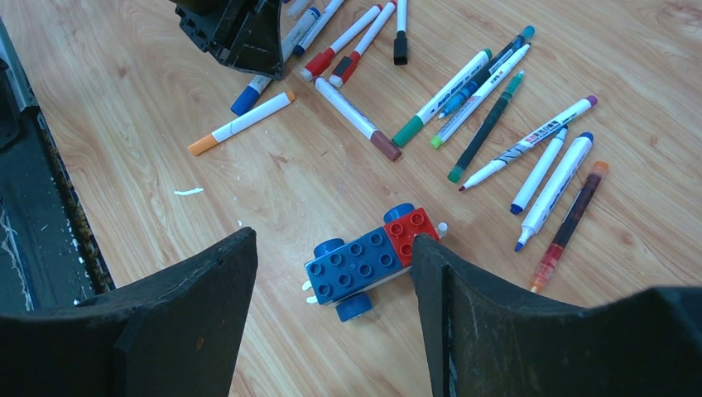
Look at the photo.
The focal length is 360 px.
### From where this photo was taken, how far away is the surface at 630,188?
Approx. 26.7 cm.

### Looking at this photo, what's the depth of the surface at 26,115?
Approx. 45.4 cm.

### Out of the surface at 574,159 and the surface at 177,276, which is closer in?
The surface at 177,276.

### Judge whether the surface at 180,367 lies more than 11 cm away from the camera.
No.

